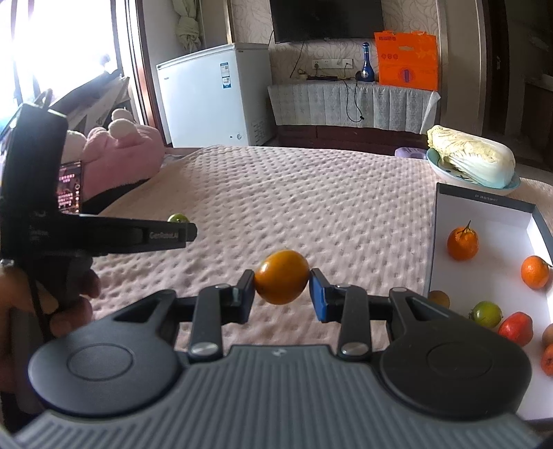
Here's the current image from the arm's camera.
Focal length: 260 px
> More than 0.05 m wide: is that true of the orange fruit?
No
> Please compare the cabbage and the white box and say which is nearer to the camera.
The white box
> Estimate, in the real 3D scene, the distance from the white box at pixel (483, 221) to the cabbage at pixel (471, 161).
~0.137 m
